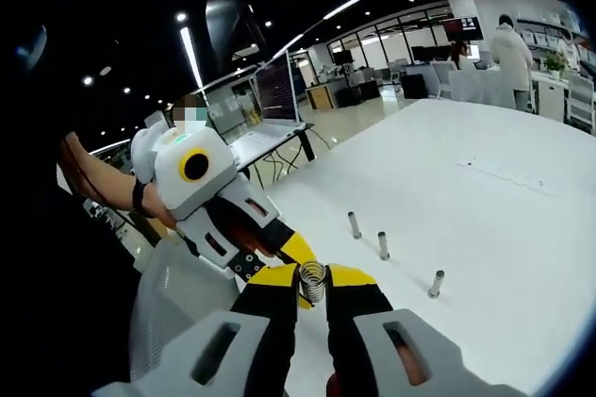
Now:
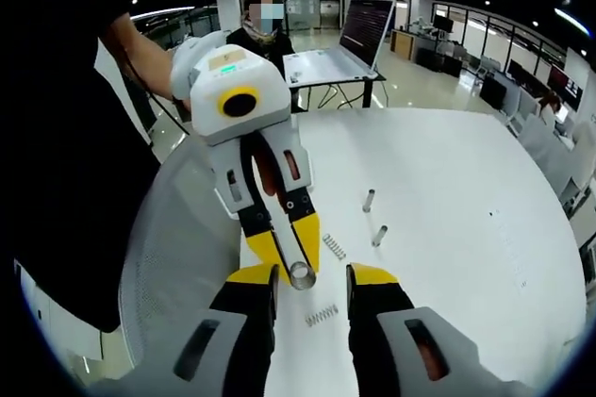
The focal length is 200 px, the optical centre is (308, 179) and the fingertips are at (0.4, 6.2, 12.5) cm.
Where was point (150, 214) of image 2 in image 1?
[144, 321]
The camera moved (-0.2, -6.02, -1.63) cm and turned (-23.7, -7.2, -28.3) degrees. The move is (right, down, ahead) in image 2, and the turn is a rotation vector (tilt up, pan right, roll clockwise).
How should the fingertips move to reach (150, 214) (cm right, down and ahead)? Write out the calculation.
Same point in image 1: (144, 321)
Lens distortion: too large to triangulate
Depth ~ 23.0 cm
Right of the camera ~ -24.0 cm
Down from the camera ~ 5.3 cm
From the fingertips = (right, down, depth) - fingertips = (-24.0, 5.3, 23.0) - (0.4, 6.2, 12.5) = (-24.4, -0.9, 10.5) cm
Between the fingers? no
